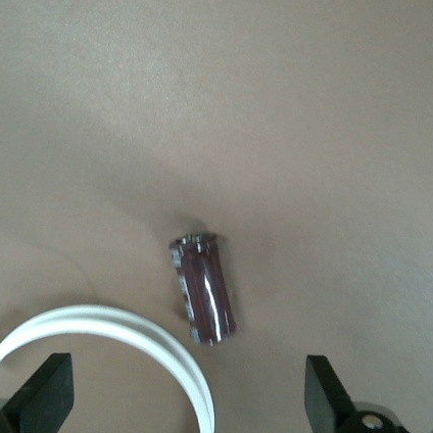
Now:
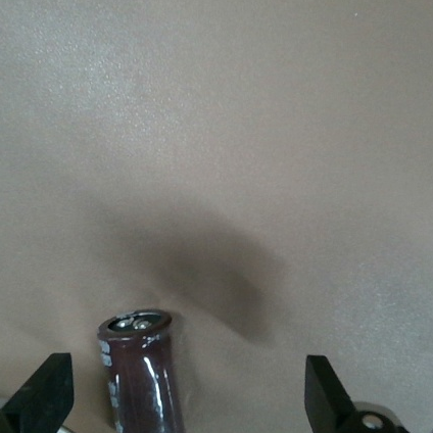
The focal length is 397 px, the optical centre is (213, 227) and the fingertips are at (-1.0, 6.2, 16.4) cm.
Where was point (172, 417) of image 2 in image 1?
[221, 302]
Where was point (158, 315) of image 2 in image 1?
[207, 233]
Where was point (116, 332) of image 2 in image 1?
[181, 243]
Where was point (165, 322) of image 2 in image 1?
[213, 237]
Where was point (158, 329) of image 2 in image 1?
[208, 241]
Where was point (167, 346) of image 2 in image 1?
[216, 253]
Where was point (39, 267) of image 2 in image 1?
[122, 209]
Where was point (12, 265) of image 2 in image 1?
[104, 209]
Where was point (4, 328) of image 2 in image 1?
[102, 252]
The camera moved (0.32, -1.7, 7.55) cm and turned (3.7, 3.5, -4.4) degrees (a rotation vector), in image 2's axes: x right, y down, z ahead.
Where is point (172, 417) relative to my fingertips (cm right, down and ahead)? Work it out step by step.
Match in image 1: (221, 302)
Lens distortion: small
Corrected for the turn = (221, 302) rotated by (-3.7, -3.5, 4.4) degrees = (190, 328)
Parallax in y = 328 - 417 = -89 px
Pixels from centre = 328 - 227 = 101 px
Depth = (focal length * move down - pixels from centre * move ahead) / parallax = (397 * (-1.7) - 101 * 7.55) / (-89) = (-674.9 - 762.55) / (-89) = -1437.45 / (-89) = 16.2 cm
Right of the camera = (x - centre x) * depth / focal length = (172 - 213) * 16.2 / 397 = -1.7 cm
Down from the camera = (y - centre y) * depth / focal length = (417 - 227) * 16.2 / 397 = 7.8 cm
Offset = (right, down, depth) - fingertips = (-1.7, 7.8, 16.2) - (-1.0, 6.2, 16.4) = (-0.7, 1.6, -0.2) cm
Would closing now pinch that exact spot? maybe
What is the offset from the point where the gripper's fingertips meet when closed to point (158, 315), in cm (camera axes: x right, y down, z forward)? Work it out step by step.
Match in image 1: (207, 233)
Lens distortion: small
Corrected for the turn = (207, 233) rotated by (-3.7, -3.5, 4.4) degrees = (181, 257)
Parallax in y = 257 - 315 = -58 px
Pixels from centre = 257 - 227 = 30 px
Depth = (focal length * move down - pixels from centre * move ahead) / parallax = (397 * (-1.7) - 30 * 7.55) / (-58) = (-674.9 - 226.5) / (-58) = -901.4 / (-58) = 15.5 cm
Right of the camera = (x - centre x) * depth / focal length = (158 - 213) * 15.5 / 397 = -2.1 cm
Down from the camera = (y - centre y) * depth / focal length = (315 - 227) * 15.5 / 397 = 3.4 cm
Offset = (right, down, depth) - fingertips = (-2.1, 3.4, 15.5) - (-1.0, 6.2, 16.4) = (-1.1, -2.8, -0.9) cm
Would closing now pinch that exact spot? no
